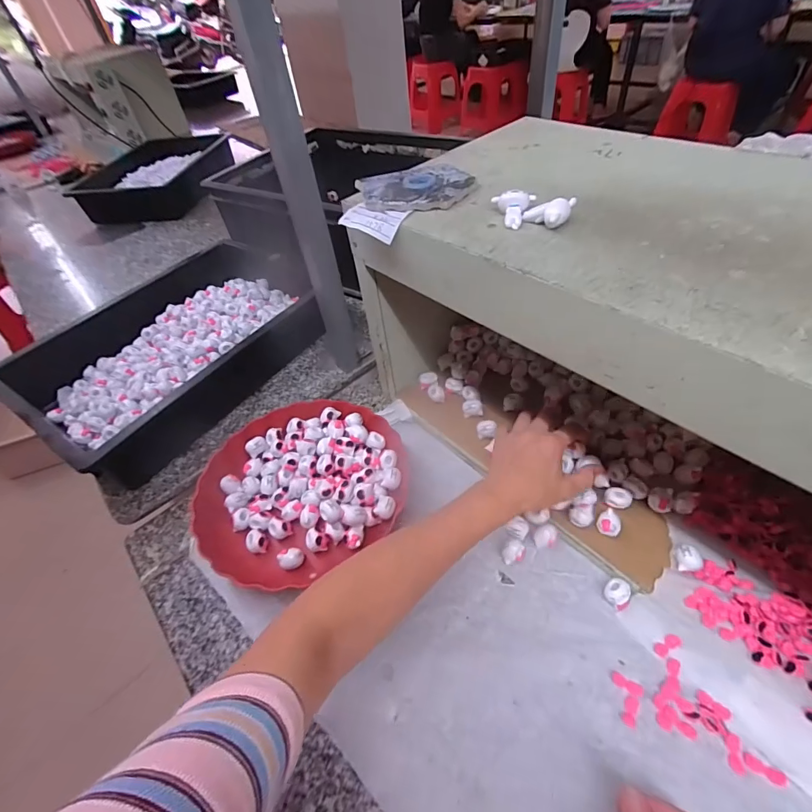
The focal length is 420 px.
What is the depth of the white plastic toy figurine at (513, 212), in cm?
33.1
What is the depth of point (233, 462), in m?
0.486
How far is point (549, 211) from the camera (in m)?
0.307
